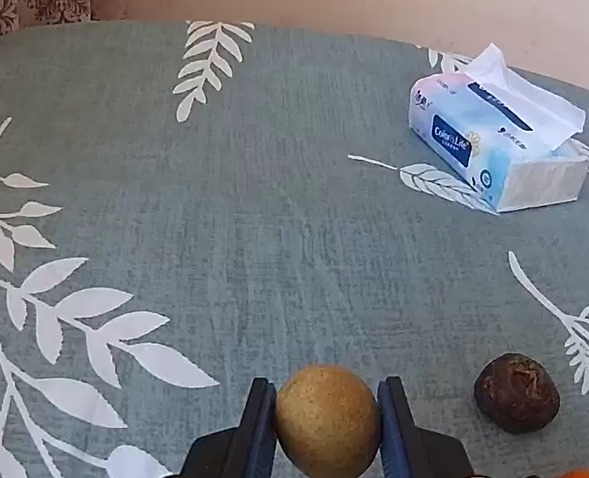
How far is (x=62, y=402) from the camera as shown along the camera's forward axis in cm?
19.2

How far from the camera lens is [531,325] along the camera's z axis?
257mm

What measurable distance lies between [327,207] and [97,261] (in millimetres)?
139

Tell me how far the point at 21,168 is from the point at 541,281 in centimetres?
33.9

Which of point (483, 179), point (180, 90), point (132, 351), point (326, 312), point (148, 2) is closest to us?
point (132, 351)

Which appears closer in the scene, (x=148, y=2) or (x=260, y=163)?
(x=260, y=163)

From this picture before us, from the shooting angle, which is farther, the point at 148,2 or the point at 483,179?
the point at 148,2

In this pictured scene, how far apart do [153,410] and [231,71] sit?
31.7 centimetres

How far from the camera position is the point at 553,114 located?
0.326 m

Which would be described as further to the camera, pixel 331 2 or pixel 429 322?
pixel 331 2

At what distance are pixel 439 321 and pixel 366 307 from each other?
0.038 m

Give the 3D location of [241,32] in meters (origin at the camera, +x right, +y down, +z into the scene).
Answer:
(-0.053, -0.201, 0.468)

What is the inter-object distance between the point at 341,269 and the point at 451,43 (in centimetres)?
97.1

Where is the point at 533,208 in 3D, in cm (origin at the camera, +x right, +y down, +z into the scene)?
(17.1, -2.3, 34.0)

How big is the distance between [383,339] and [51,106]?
313 mm

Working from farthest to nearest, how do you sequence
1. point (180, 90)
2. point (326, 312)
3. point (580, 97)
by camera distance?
point (580, 97)
point (180, 90)
point (326, 312)

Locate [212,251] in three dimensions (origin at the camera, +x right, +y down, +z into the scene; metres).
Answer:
(-0.044, 0.007, 0.272)

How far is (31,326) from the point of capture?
219mm

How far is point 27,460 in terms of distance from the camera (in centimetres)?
16.9

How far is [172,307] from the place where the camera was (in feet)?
0.786

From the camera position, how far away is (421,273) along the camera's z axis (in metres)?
0.278

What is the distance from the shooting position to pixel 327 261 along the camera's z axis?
10.88 inches

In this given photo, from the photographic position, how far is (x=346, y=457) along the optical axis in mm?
107
